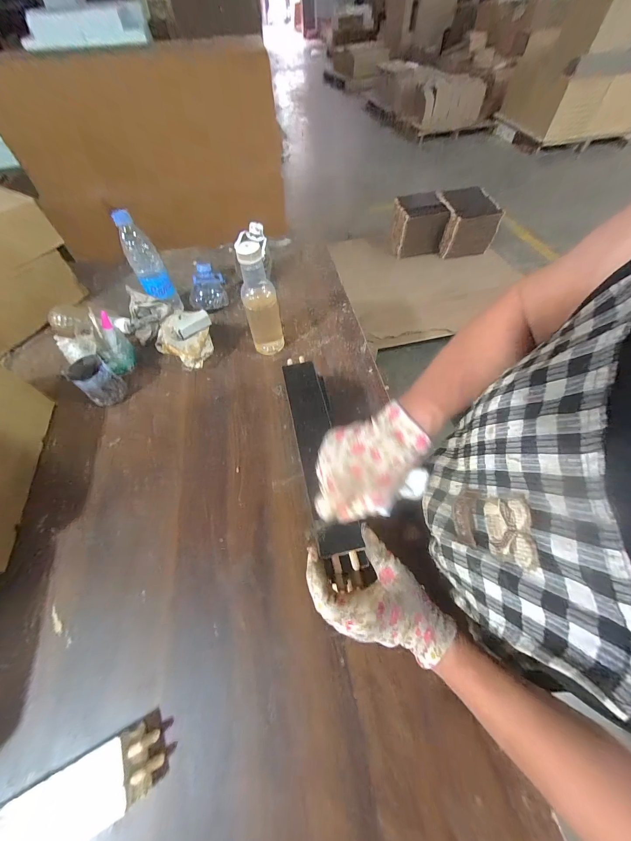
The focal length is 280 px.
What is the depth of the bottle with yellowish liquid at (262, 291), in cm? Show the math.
Opposite edges: (245, 230), (271, 356)
Physical size ≈ 24.8 cm
Apparent size = √((271 − 245)² + (356 − 230)²) = 129 px
Distance = focal length × physical size / apparent size = 280 × 24.8 / 129 = 53.8 cm
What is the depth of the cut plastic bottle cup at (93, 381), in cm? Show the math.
Opposite edges: (77, 360), (120, 402)
Physical size ≈ 11.6 cm
Apparent size = √((120 − 77)² + (402 − 360)²) = 60 px
Distance = focal length × physical size / apparent size = 280 × 11.6 / 60 = 54.1 cm
